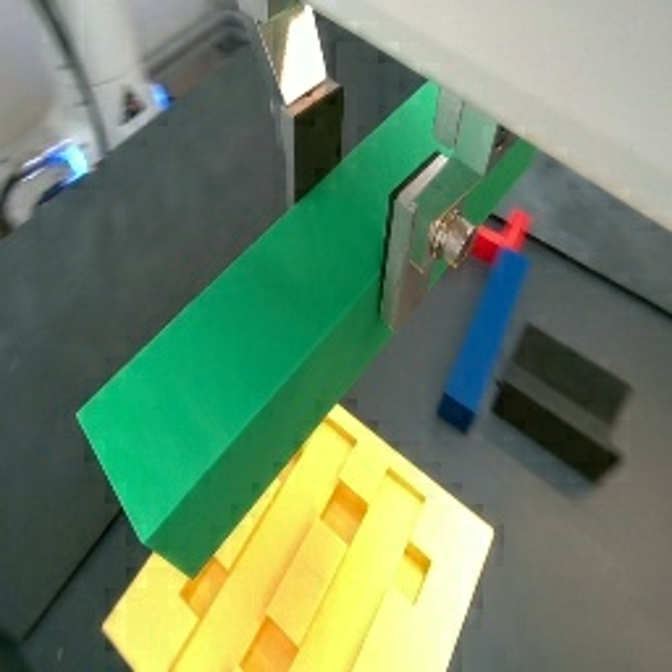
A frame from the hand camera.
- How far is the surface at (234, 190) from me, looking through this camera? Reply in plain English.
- 49.4 centimeters.
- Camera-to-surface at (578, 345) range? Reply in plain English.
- Somewhere near 50.7 centimeters.
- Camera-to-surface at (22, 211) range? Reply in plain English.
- The camera is 55.5 centimeters from the surface at (22, 211).
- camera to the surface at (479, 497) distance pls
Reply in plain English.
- About 42.1 centimeters from the camera.
